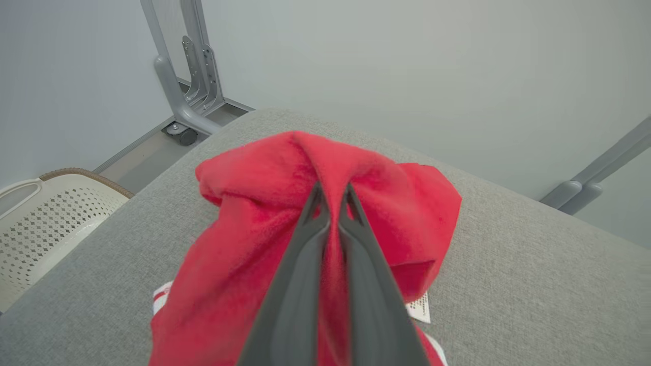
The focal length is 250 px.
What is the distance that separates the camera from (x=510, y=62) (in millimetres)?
414

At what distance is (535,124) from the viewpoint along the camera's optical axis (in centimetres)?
46.2

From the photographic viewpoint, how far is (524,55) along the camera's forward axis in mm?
399

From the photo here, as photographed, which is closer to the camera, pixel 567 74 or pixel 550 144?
pixel 567 74

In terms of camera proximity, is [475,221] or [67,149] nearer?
[475,221]

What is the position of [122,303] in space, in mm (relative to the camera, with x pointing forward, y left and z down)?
(160, 136, 87)

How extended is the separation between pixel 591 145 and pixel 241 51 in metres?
0.777

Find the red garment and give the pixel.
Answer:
(243,243)

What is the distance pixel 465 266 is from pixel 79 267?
295 mm

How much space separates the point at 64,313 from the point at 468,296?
0.917 ft

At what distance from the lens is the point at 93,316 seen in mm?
154

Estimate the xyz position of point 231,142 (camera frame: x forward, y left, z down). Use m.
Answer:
(0.284, 0.107, -0.038)

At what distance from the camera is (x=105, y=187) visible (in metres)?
0.448

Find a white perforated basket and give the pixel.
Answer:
(46, 218)

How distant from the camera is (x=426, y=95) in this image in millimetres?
510

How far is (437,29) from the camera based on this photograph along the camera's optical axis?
426 millimetres

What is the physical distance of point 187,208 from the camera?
0.214 metres

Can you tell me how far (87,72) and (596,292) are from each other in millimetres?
773

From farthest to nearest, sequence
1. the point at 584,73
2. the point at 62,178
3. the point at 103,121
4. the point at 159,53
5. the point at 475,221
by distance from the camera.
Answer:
the point at 159,53 > the point at 103,121 > the point at 62,178 > the point at 584,73 > the point at 475,221
